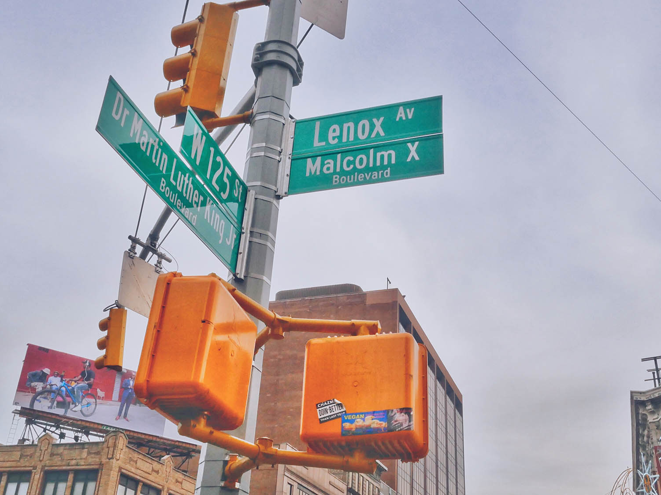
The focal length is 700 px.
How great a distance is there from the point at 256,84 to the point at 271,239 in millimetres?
1524

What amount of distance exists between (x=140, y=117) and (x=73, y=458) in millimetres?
44443

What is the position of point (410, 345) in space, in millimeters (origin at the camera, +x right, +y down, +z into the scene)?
(410, 502, 3588)

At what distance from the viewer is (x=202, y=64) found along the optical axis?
5760mm

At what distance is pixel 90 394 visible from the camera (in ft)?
201

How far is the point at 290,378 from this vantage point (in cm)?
7252

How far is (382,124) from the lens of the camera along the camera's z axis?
589cm

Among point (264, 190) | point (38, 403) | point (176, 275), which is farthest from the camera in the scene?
point (38, 403)

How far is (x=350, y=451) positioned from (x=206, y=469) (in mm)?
950

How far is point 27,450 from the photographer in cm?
4533

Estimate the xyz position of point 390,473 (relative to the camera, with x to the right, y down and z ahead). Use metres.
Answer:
(6.18, 23.44, 72.34)

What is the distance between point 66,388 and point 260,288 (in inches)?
2358

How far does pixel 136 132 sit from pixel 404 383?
2.28 metres

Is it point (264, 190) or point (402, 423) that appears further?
point (264, 190)

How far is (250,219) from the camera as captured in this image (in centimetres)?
517

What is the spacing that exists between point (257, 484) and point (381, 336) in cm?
4977

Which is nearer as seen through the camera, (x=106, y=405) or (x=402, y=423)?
(x=402, y=423)

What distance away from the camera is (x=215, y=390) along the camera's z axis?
2.91 metres

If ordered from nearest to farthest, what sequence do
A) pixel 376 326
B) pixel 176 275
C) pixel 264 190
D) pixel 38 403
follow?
pixel 176 275 → pixel 376 326 → pixel 264 190 → pixel 38 403

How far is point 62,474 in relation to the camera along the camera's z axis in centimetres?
4372

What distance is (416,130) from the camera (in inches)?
228

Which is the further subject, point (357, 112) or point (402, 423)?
point (357, 112)

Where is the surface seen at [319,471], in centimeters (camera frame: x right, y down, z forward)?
(-81, 1694, 5272)
